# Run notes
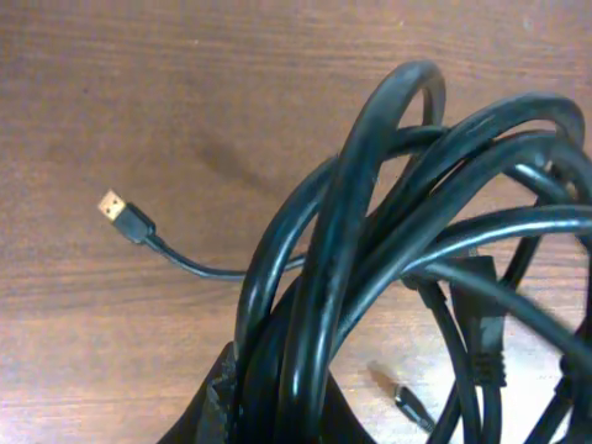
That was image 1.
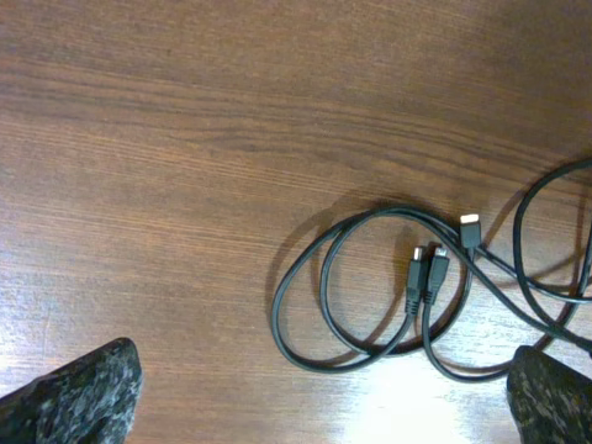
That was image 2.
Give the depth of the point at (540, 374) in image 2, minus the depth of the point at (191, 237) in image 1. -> -19.8 centimetres
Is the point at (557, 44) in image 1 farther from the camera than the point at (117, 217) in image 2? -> yes
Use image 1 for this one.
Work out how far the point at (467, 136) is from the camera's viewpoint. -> about 8.3 centimetres
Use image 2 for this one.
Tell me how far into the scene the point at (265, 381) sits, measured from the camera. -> about 31.2 centimetres
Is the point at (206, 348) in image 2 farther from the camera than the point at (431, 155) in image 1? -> yes
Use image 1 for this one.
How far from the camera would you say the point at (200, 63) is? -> about 29.1 centimetres
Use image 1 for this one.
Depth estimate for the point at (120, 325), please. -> about 26.4 centimetres
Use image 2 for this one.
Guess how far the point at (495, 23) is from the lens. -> about 26.7 centimetres
